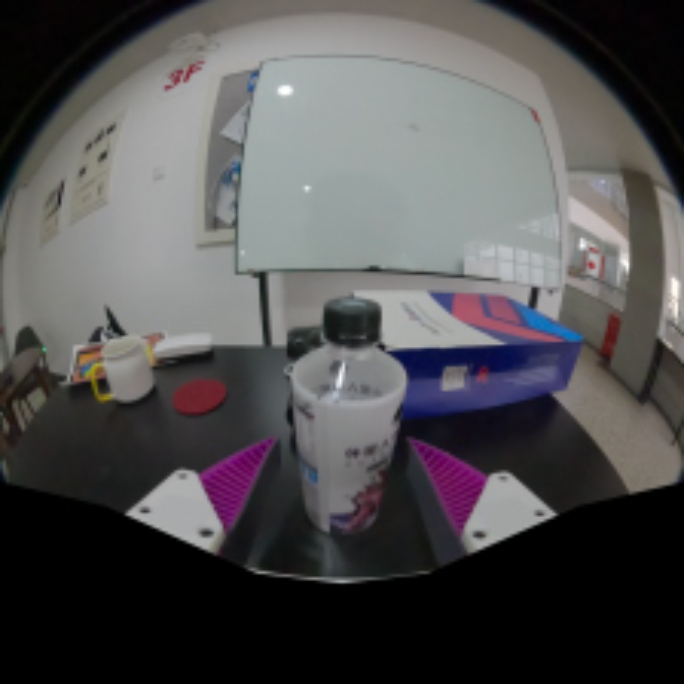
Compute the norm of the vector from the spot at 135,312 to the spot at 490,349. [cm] 166.4
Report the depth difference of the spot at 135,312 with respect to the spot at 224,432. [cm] 90.1
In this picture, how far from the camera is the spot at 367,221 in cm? 72.5
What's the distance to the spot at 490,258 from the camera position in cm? 76.9
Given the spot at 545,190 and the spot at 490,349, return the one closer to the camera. spot at 490,349
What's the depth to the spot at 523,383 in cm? 35.7
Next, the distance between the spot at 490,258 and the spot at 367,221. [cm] 43.0
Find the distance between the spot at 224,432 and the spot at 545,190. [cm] 127.2
